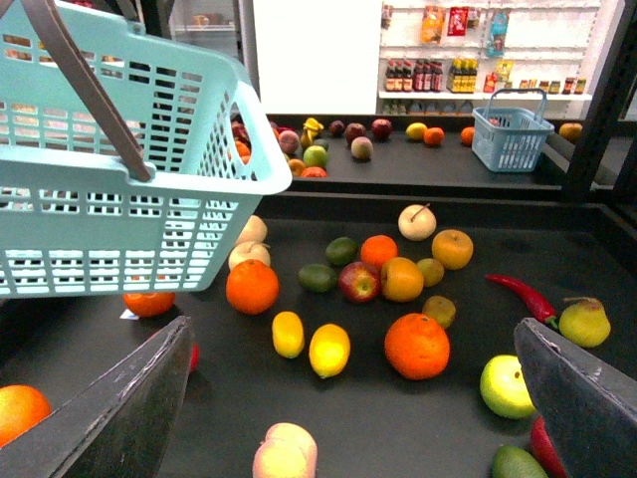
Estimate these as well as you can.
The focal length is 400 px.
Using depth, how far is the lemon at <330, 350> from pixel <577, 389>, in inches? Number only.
21.6
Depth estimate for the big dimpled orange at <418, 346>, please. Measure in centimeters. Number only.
58.3
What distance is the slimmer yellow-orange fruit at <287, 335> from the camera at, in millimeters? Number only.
644
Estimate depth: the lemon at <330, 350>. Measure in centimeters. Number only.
61.0
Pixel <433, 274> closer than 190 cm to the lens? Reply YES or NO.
YES
